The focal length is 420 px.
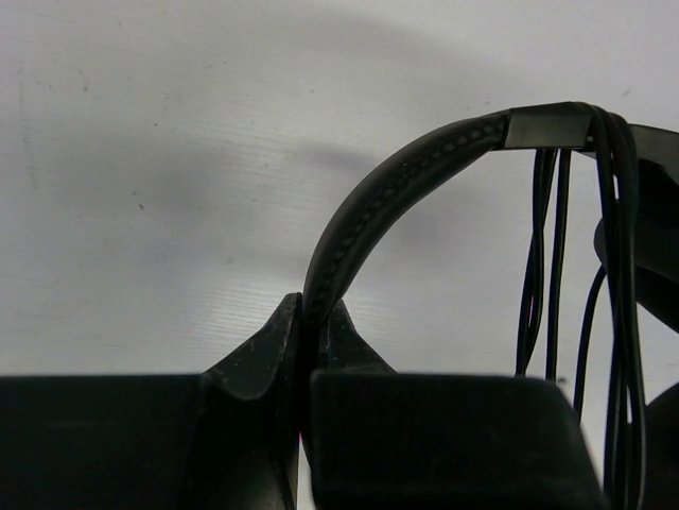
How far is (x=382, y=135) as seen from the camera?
278 mm

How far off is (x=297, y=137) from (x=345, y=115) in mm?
35

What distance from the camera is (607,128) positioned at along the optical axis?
0.11 m

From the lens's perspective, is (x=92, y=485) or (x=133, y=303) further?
(x=133, y=303)

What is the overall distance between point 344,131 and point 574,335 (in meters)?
0.26

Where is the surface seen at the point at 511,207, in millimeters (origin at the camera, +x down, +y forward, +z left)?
(-39, 312, -136)

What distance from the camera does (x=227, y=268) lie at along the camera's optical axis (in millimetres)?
272

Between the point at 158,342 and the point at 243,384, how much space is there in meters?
0.22

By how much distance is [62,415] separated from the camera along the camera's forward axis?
33 mm

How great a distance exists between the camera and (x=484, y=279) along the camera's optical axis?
0.32 meters

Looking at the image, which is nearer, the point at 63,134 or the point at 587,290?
the point at 63,134

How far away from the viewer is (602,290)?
0.35 meters

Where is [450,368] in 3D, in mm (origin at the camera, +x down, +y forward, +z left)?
(86, 328, -94)

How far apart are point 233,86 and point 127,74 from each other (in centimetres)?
6.0

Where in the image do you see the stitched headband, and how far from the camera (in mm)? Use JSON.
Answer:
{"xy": [393, 186], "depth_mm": 109}

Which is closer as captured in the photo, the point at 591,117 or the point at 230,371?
the point at 230,371

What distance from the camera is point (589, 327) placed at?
346 millimetres

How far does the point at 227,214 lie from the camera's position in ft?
0.87
